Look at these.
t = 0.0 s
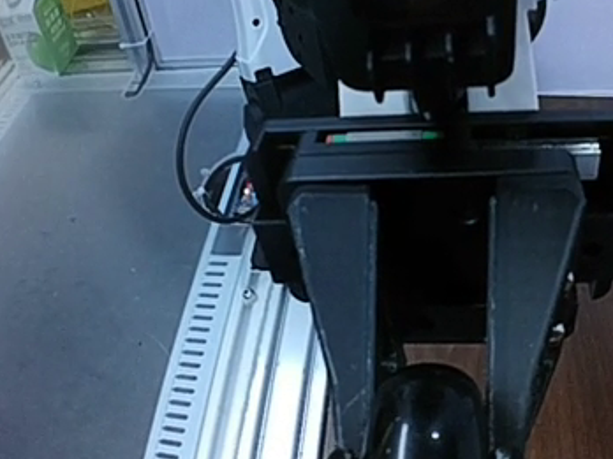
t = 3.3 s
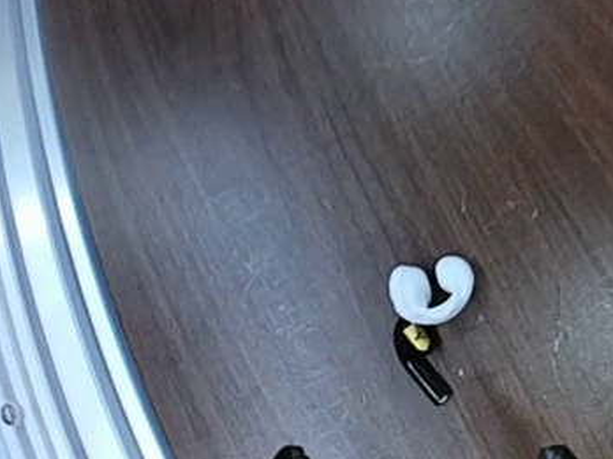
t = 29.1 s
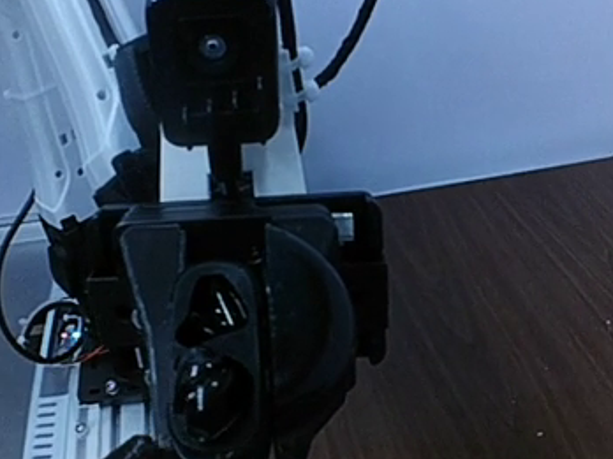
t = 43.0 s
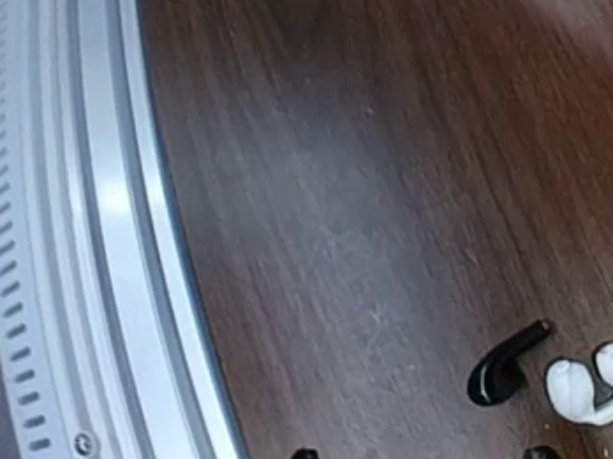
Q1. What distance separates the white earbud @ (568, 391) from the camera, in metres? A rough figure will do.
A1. 0.16 metres.

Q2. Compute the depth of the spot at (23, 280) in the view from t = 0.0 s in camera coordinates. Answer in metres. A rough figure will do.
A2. 0.54 metres.

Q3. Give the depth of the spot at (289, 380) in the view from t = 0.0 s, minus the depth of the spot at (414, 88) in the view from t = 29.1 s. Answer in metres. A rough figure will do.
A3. -0.27 metres.

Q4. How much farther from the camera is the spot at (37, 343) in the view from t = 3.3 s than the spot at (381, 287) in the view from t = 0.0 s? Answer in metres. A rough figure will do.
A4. 0.13 metres.

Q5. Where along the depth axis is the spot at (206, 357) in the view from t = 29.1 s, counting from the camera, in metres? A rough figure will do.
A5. 0.12 metres.

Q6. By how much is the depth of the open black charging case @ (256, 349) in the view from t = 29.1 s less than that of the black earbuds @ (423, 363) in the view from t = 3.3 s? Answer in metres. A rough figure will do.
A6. 0.08 metres.

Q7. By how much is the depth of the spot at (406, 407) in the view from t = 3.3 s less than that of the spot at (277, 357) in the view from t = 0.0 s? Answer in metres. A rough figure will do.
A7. 0.26 metres.

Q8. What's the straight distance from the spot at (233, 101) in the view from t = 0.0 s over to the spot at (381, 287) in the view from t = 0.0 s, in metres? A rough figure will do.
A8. 0.58 metres.

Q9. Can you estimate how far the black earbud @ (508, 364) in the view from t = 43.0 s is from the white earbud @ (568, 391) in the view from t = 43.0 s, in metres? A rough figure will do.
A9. 0.02 metres.

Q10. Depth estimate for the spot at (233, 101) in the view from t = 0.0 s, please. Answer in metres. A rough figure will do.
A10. 0.68 metres.

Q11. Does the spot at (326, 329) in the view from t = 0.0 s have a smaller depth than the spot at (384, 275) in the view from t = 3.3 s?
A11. Yes.

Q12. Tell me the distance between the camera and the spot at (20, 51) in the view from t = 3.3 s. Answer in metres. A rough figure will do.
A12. 0.30 metres.

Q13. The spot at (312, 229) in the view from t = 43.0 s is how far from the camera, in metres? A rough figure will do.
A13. 0.22 metres.

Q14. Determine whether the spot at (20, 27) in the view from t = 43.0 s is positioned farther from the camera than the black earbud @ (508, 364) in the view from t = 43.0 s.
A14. Yes.

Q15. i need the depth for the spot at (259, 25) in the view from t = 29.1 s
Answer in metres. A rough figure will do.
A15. 0.15 metres.

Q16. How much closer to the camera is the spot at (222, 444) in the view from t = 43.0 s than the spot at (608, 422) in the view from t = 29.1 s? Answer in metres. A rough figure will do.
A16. 0.21 metres.

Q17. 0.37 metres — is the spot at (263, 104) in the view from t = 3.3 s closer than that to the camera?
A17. Yes.

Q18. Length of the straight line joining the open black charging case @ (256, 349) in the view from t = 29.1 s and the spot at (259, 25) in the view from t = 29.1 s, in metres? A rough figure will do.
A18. 0.09 metres.

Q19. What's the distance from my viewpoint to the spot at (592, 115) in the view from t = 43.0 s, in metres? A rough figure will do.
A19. 0.18 metres.

